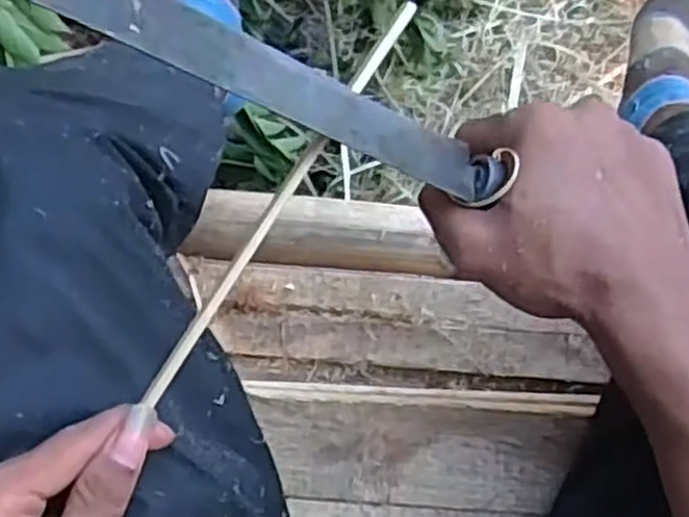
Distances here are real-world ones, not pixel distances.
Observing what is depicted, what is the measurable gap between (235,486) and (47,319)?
107 millimetres

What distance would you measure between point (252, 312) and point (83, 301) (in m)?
0.179

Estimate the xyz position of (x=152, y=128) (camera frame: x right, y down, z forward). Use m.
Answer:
(-0.107, -0.073, 0.461)

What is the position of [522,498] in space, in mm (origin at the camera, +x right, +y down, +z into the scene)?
(85, 115, 395)

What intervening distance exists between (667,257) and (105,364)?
225mm

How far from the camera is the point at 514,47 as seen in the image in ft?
3.495

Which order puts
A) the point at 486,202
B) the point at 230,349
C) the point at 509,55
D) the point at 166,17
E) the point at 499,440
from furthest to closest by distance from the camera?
the point at 509,55
the point at 230,349
the point at 499,440
the point at 486,202
the point at 166,17

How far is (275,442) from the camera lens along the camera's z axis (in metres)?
0.409

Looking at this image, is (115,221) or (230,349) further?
(230,349)

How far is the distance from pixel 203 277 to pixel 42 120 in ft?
0.591

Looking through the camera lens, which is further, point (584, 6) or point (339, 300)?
point (584, 6)

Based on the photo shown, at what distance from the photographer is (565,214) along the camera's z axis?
0.316 m

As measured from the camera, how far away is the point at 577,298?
0.316 metres

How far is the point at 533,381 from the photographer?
49.2cm

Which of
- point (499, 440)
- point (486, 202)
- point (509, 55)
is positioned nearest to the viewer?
point (486, 202)

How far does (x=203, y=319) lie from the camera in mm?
314

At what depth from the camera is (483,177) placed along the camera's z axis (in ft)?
1.083

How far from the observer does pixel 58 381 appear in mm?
331

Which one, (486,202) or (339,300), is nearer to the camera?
(486,202)

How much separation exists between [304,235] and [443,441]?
170 millimetres

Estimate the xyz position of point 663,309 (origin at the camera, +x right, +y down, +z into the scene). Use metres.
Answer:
(0.116, 0.019, 0.302)

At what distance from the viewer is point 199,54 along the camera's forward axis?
10.60 inches

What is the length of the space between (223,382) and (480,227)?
142 mm
